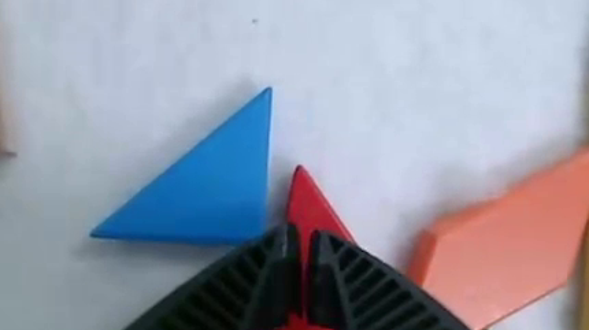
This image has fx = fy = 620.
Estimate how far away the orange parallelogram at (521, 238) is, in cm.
14.1
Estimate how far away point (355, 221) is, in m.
0.141
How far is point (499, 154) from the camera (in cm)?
14.8
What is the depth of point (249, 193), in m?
0.128
